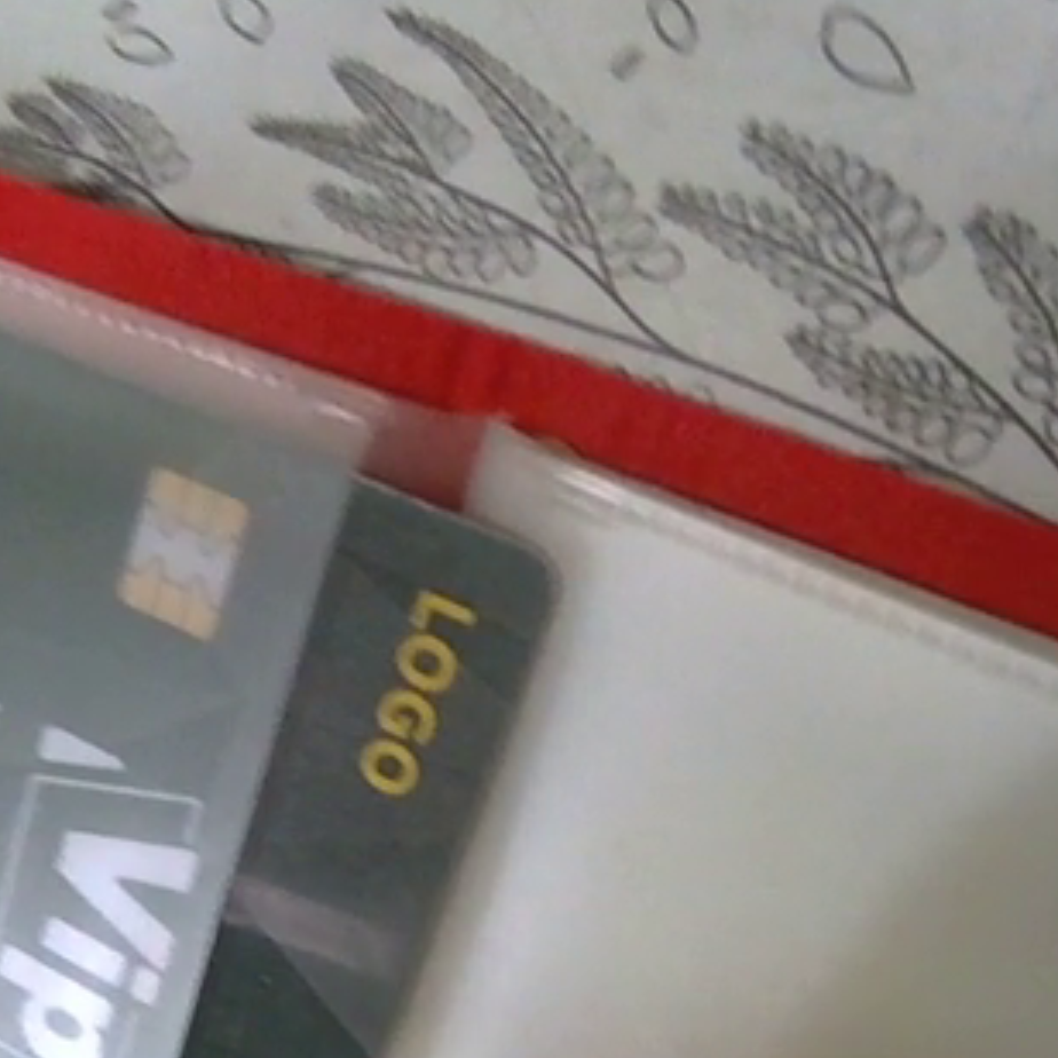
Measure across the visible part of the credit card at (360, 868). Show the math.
Real size ≈ 1.7 cm
Edge pixels: (250, 832), (446, 897)
Size in the image = sqrt((446 - 250)^2 + (897 - 832)^2) = 206 px
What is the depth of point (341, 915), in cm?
10.7
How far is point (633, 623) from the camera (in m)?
0.095
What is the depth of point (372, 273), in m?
0.103
